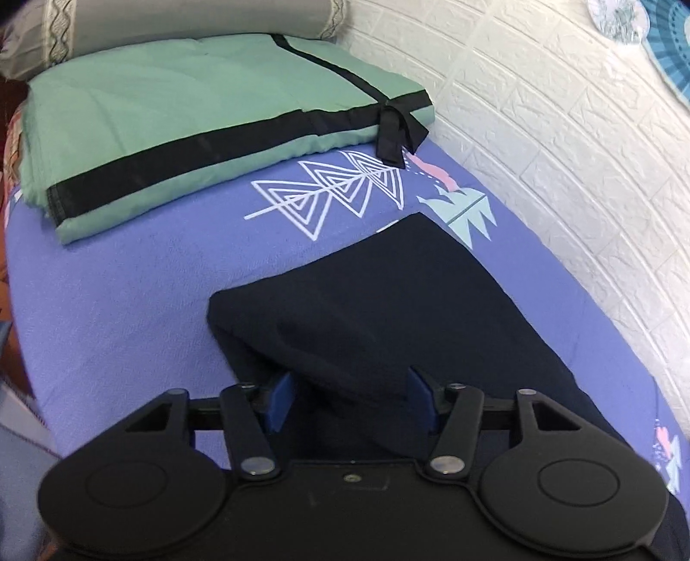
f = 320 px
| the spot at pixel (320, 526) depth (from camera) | 0.045m. |
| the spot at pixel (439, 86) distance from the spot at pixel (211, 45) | 0.384m. |
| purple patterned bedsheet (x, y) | (129, 281) |
